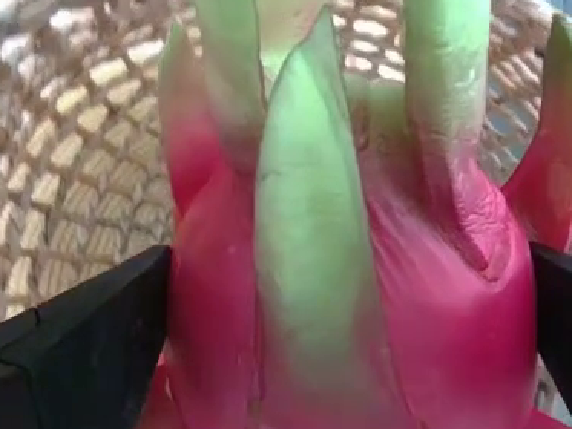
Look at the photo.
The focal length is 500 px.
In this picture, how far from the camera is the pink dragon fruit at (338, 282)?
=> Approximately 8.0 centimeters
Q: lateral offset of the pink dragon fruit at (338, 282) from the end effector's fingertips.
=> 0.4 centimeters left
